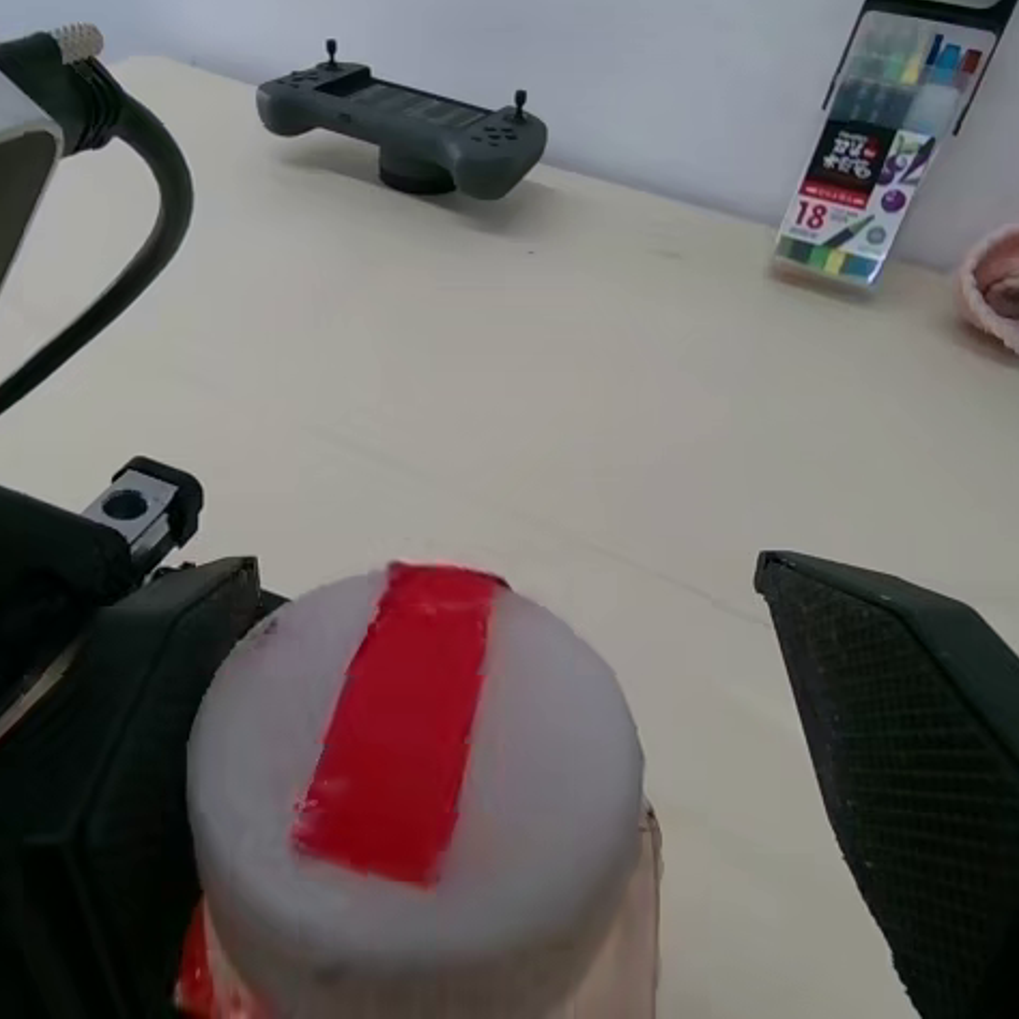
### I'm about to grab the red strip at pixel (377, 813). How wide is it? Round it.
1cm

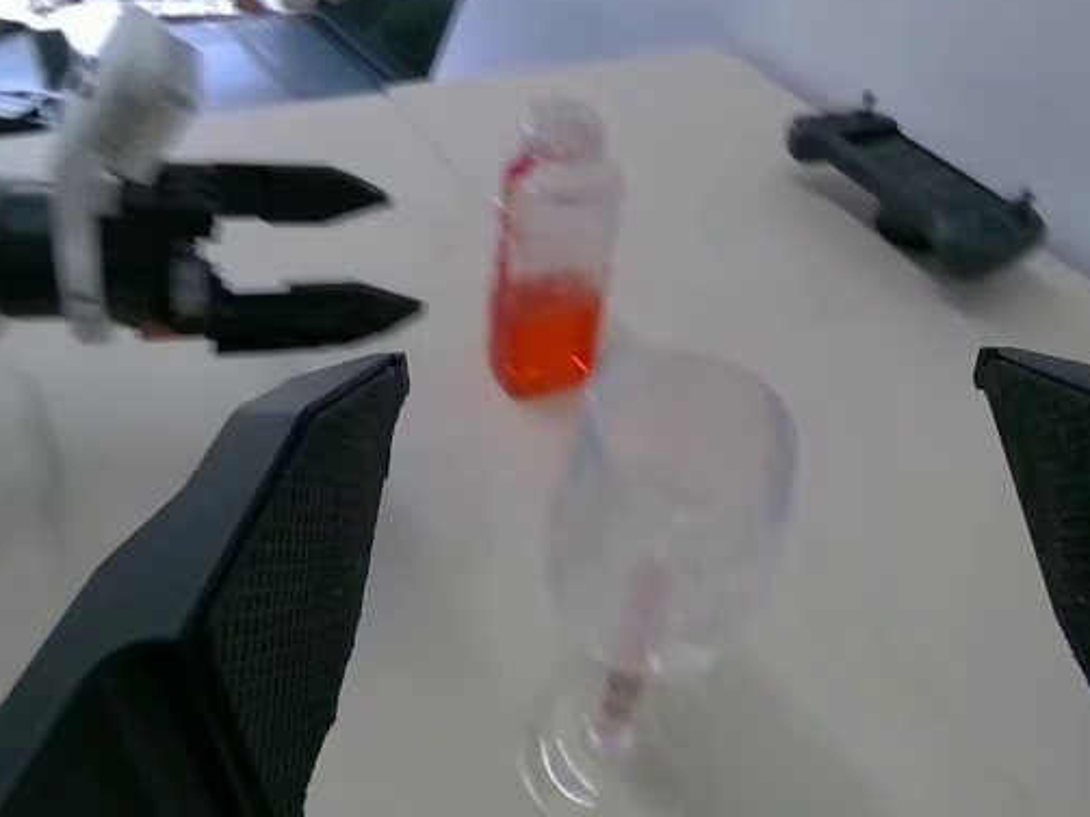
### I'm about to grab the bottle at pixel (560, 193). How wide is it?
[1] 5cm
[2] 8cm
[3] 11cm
[1] 5cm

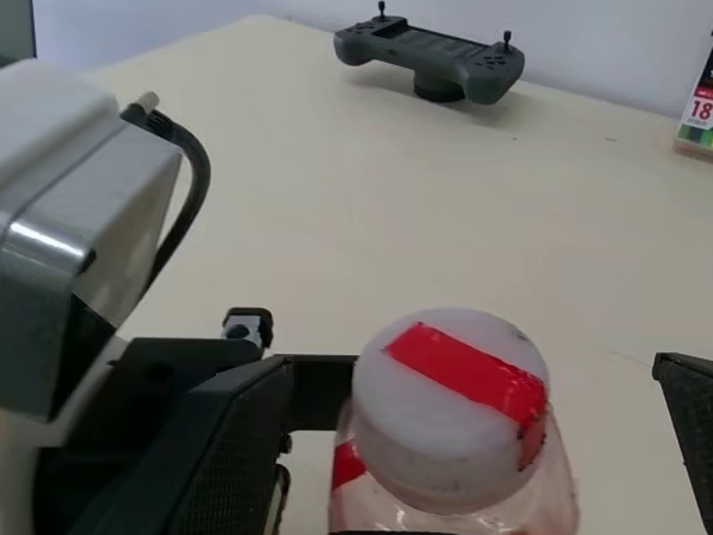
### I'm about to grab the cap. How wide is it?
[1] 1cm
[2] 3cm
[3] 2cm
[2] 3cm

